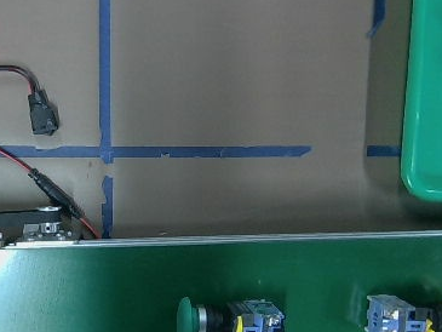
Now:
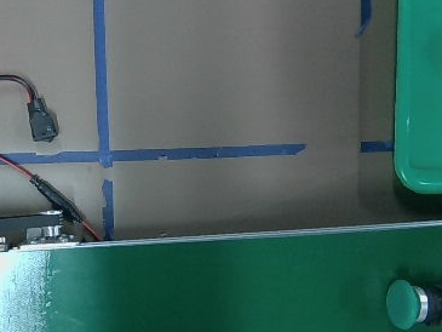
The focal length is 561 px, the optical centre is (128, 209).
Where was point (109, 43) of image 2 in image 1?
[114, 35]
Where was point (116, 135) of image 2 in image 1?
[118, 130]
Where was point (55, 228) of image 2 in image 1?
[53, 225]
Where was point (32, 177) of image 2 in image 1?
[30, 171]
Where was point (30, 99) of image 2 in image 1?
[31, 91]
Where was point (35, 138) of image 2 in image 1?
[35, 131]
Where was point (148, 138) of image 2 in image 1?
[150, 135]
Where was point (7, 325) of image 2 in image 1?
[2, 322]
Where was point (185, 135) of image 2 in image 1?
[189, 133]
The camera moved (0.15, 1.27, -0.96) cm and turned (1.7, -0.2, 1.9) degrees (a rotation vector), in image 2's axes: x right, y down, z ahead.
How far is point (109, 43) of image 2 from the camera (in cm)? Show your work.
Same point in image 1: (114, 35)
Lens distortion: small
With the camera's turn undone = (114, 35) rotated by (-1.7, 0.2, -1.9) degrees = (111, 54)
Disparity in y = 54 − 43 = 11 px
Pixels from centre = 54 − 209 = -155 px
Depth = (focal length × move down − pixels from centre × move ahead) ÷ disparity = (561 × 1.27 − (-155) × (-0.96)) ÷ 11 = (712.47 − 148.8) ÷ 11 = 563.67 ÷ 11 = 51.2 cm
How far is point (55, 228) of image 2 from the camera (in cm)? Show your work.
Same point in image 1: (53, 225)
Lens distortion: small
With the camera's turn undone = (53, 225) rotated by (-1.7, 0.2, -1.9) degrees = (56, 244)
Disparity in y = 244 − 228 = 16 px
Pixels from centre = 244 − 209 = 35 px
Depth = (focal length × move down − pixels from centre × move ahead) ÷ disparity = (561 × 1.27 − 35 × (-0.96)) ÷ 16 = (712.47 − (-33.6)) ÷ 16 = 746.07 ÷ 16 = 46.6 cm
